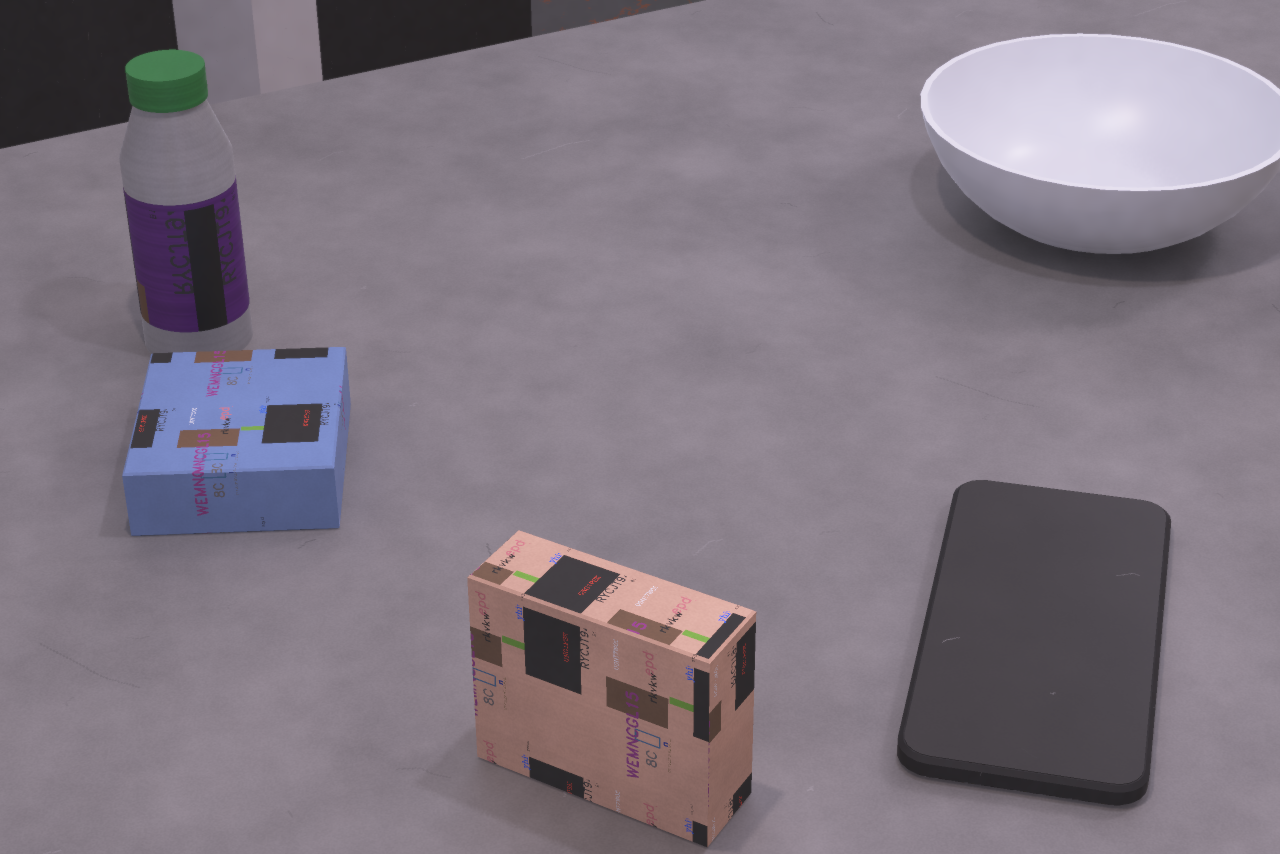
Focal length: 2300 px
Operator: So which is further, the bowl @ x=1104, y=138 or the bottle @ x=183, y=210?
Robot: The bowl
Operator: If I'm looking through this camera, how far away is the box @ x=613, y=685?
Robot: 0.674 m
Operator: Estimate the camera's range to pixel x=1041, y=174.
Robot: 1.056 m
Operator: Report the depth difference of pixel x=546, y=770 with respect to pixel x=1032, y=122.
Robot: -0.361 m
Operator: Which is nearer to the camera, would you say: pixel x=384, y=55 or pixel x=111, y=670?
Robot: Pixel x=111, y=670
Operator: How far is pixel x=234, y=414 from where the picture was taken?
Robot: 0.843 m
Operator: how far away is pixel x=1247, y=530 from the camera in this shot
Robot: 0.825 m
